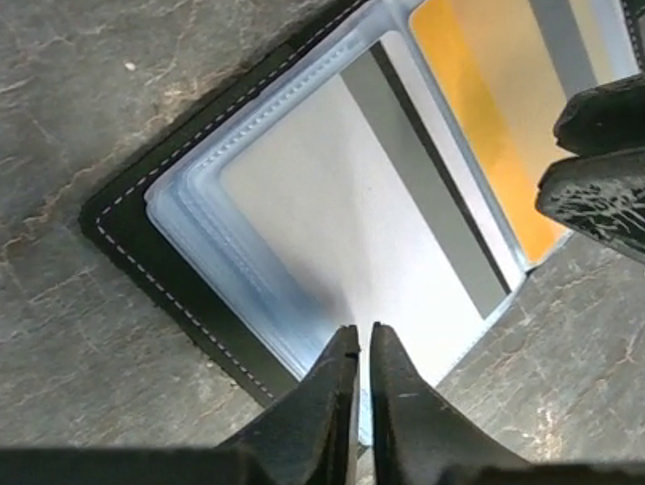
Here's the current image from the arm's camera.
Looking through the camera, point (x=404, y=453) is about 7.5 cm away.
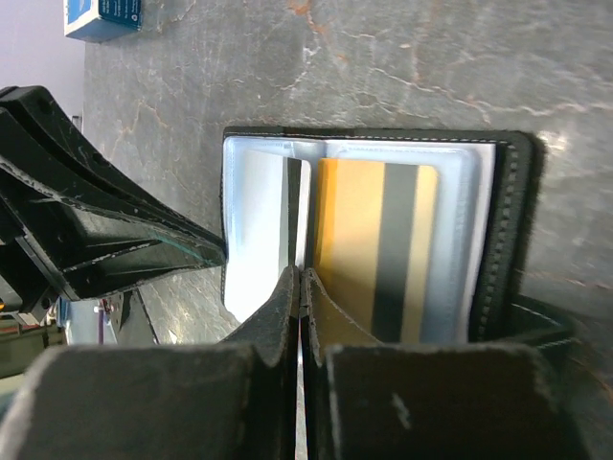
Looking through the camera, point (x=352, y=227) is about 13.4 cm away.
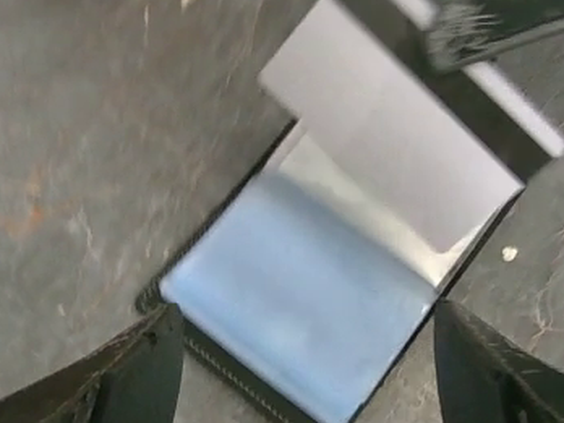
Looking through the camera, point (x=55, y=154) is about 30.0 cm away.
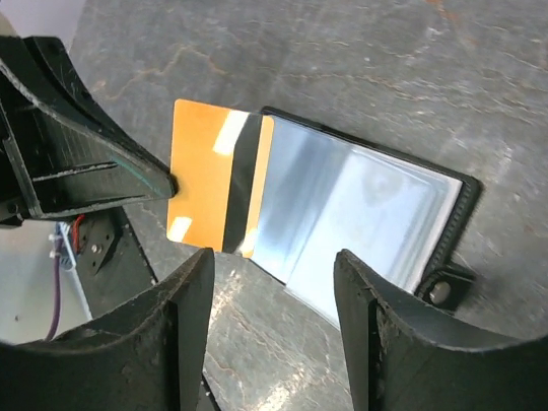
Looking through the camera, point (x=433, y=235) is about 19.2 cm away.
